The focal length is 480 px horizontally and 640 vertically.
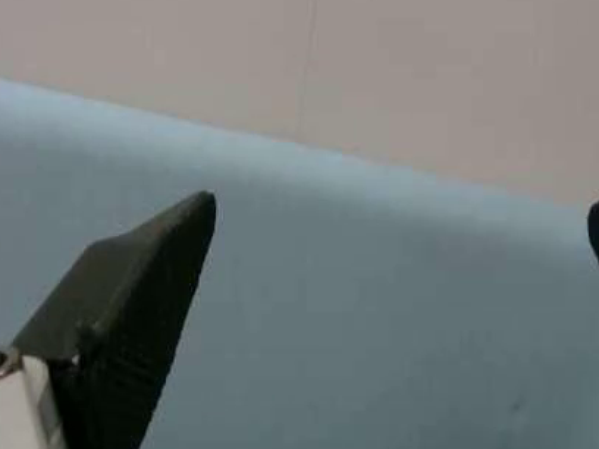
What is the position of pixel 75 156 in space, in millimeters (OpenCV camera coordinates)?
(-294, -69, 673)

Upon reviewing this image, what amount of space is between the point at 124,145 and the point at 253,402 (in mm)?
331

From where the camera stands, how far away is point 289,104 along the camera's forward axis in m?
0.708

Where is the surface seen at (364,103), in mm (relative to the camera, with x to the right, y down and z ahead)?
(101, -138, 712)

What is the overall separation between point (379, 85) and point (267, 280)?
0.898ft

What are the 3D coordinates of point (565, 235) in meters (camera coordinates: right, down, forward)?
(0.422, 0.013, 0.703)

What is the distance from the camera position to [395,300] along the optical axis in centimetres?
70.4

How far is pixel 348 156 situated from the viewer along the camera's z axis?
72.4cm

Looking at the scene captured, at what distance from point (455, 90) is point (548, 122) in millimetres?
167

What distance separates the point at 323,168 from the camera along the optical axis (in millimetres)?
696

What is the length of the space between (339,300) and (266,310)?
0.107 m

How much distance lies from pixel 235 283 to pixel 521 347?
45.2cm

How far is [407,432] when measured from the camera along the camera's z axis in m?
0.740

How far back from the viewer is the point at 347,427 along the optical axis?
0.736 m

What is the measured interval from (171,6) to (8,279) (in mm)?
361

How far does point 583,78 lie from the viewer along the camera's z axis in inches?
28.37

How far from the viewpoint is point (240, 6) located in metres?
0.680

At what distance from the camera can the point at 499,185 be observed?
0.743 meters
